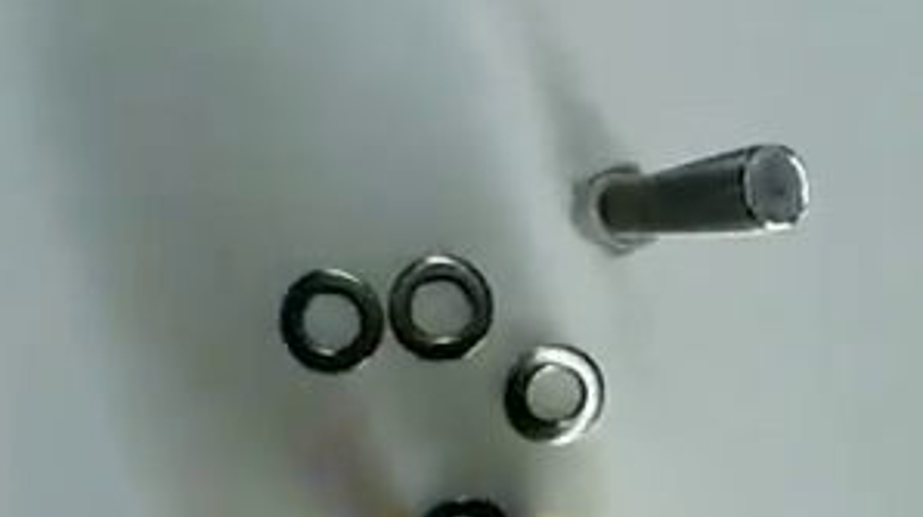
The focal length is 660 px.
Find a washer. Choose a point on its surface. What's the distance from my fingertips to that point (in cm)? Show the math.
Where the fingertips would meet: at (492, 513), depth: about 12.8 cm
Washer: at (438, 267), depth: about 12.2 cm
Ahead = object depth - fingertip depth = 12.2 - 12.8 = -0.6 cm
Right of the fingertips: about -1.1 cm
Down from the fingertips: about -5.1 cm
Straight-line distance = sqrt(ahead^2 + right^2 + down^2) = sqrt((-0.6)^2 + (-1.1)^2 + (-5.1)^2) = 5.3 cm
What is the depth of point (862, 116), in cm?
12.6
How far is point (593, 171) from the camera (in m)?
0.12
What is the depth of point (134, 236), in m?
0.12
